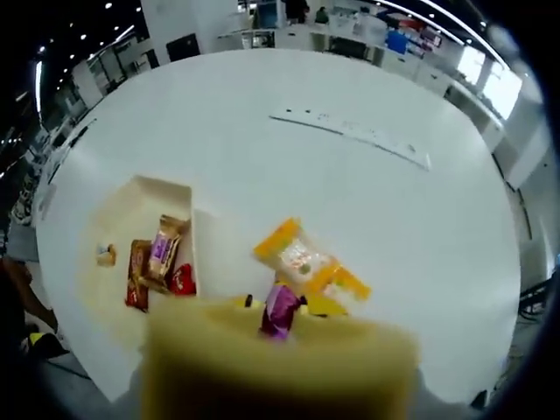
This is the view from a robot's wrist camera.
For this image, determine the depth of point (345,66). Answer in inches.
17.4 in

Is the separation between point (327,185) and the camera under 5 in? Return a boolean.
False

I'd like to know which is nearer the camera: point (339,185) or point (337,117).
Point (339,185)

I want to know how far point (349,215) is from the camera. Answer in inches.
7.6 in

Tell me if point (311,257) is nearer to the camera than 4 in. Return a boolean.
False

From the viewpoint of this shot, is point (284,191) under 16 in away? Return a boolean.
True

